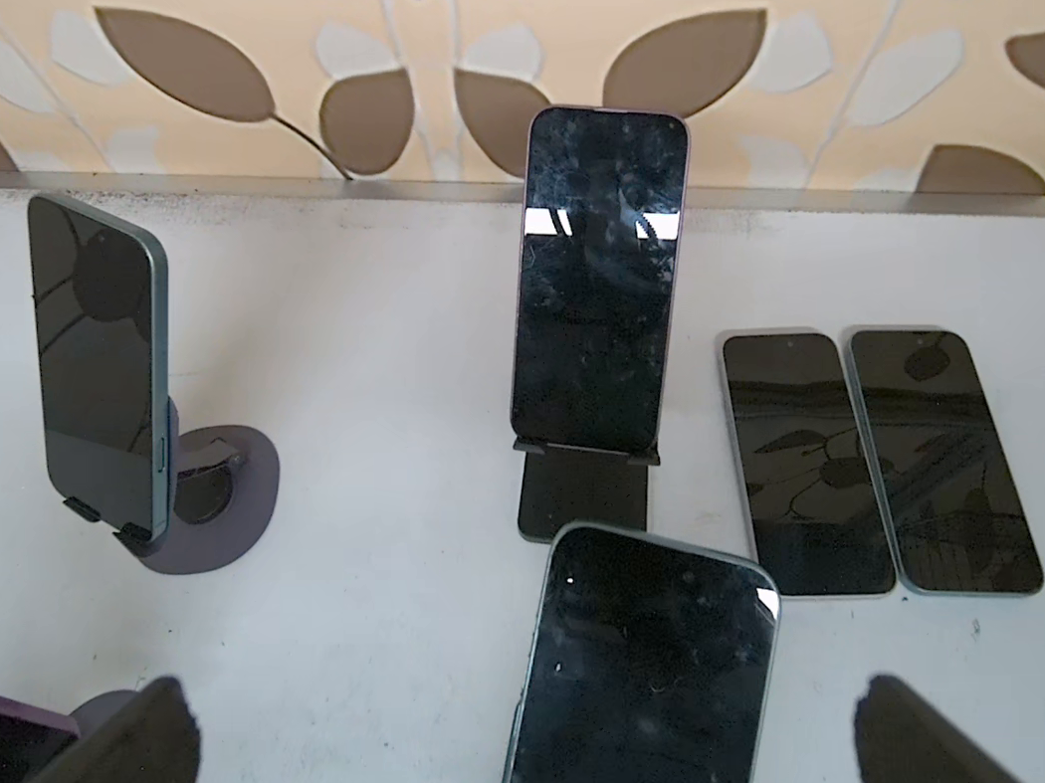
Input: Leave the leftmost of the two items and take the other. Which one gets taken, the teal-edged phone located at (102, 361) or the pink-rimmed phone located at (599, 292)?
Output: The pink-rimmed phone.
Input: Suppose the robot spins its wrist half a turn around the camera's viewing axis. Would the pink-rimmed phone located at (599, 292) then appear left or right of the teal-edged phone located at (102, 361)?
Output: Left.
